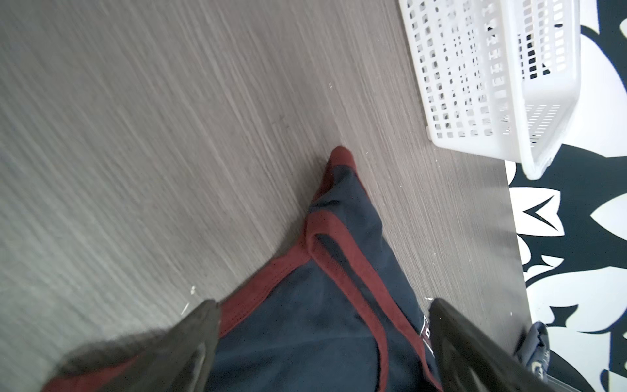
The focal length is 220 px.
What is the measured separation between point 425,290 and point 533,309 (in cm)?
58.2

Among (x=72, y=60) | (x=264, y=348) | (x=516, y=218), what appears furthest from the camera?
(x=516, y=218)

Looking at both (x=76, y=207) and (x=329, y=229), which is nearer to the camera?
(x=76, y=207)

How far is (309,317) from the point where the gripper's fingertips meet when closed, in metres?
0.101

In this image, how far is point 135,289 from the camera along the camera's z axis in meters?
0.125

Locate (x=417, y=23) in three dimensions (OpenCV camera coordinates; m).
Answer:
(0.108, -0.169, 0.239)

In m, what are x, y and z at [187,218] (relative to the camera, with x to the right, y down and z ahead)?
(-0.084, 0.017, 0.139)

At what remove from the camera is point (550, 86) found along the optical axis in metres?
0.371

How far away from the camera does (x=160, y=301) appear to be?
13.2 centimetres

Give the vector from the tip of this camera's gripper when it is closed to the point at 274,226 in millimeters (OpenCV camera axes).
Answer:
(-34, -23, 78)

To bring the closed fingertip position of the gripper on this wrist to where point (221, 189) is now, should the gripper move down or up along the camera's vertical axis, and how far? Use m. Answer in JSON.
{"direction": "up", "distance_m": 0.050}

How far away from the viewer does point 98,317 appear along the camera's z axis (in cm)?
11.7

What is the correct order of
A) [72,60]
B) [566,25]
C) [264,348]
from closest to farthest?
[72,60]
[264,348]
[566,25]

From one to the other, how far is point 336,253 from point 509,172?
1.605ft

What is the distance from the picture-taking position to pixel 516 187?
1.586ft

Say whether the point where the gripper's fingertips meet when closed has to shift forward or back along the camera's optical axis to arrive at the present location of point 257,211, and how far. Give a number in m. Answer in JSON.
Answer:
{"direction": "forward", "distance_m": 0.070}

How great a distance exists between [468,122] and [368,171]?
0.124 meters

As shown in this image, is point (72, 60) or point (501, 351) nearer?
point (501, 351)

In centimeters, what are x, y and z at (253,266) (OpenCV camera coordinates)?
(-4.9, 5.4, 16.4)

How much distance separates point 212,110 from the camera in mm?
146

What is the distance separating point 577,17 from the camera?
319 millimetres

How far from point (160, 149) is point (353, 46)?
0.187 metres

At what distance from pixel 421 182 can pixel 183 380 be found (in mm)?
283

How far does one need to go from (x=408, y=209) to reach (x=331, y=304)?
142 millimetres

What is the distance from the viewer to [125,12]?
0.397 feet

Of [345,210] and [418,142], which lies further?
[418,142]

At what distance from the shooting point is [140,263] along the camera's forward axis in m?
0.127
